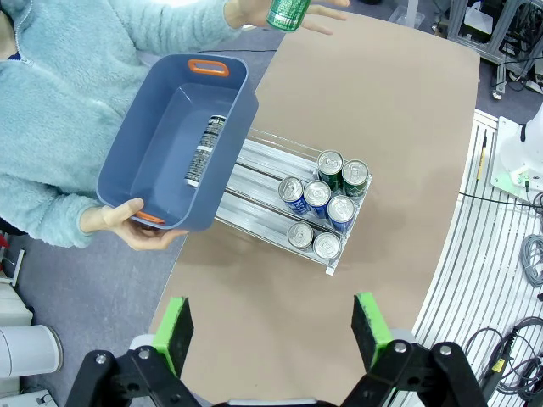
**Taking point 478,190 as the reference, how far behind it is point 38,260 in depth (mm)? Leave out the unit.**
1270

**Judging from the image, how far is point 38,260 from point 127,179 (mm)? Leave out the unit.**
2265

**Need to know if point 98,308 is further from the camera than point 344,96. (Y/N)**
Y

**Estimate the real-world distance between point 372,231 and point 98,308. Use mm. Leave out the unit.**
1919

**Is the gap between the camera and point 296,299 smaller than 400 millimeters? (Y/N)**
N

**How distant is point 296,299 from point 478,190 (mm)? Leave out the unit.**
603

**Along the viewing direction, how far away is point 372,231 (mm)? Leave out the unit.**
671

